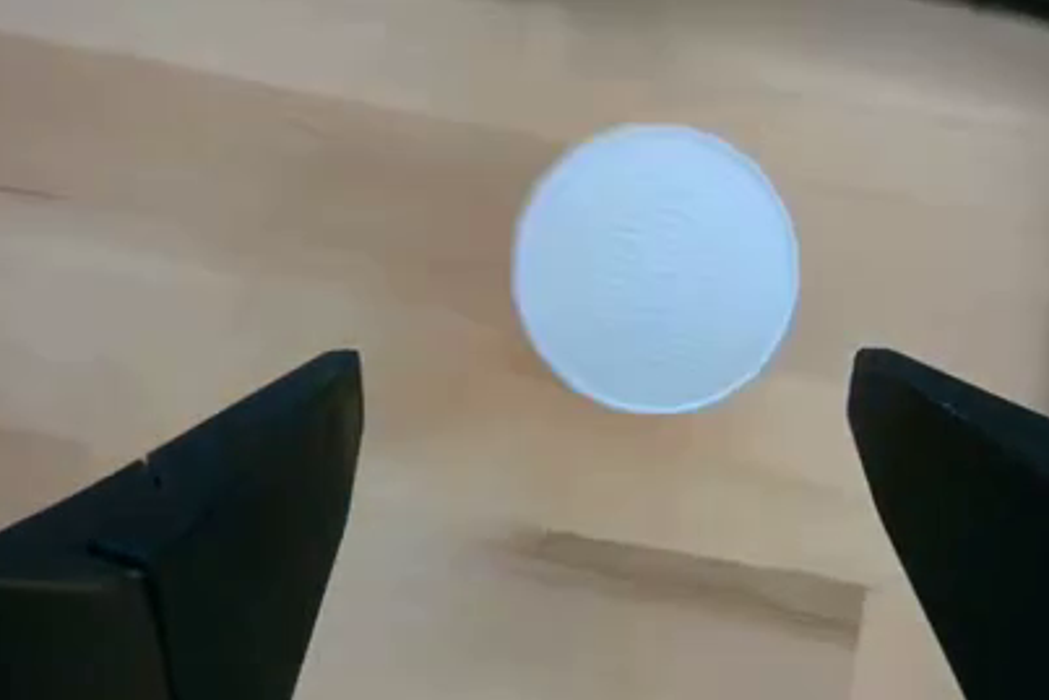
the bottle z distance from camera: 5.5 in
object width the bottle: 1.9 in
